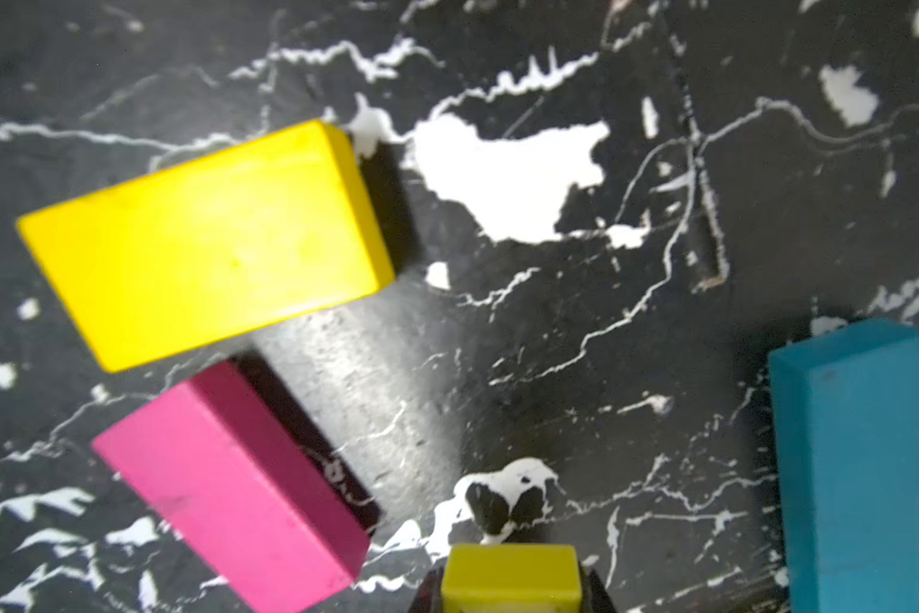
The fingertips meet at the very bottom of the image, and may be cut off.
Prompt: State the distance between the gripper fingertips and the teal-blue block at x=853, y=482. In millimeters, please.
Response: 86mm from the fingertips.

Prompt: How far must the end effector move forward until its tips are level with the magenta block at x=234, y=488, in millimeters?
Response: It's 8mm.

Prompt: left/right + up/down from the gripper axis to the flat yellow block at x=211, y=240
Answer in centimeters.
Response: It's 5.9cm to the left and 7.3cm up.

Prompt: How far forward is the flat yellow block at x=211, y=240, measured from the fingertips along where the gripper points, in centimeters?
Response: 1.4cm ahead.

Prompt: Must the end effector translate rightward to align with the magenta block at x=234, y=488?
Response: nope

